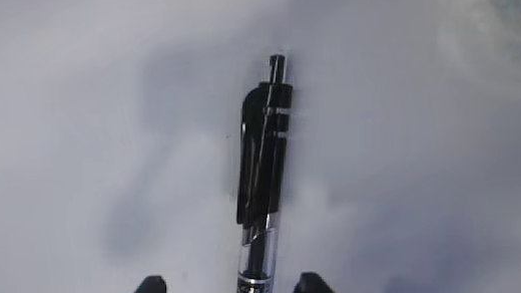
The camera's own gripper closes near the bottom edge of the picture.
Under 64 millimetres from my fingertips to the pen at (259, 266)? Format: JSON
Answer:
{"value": true}
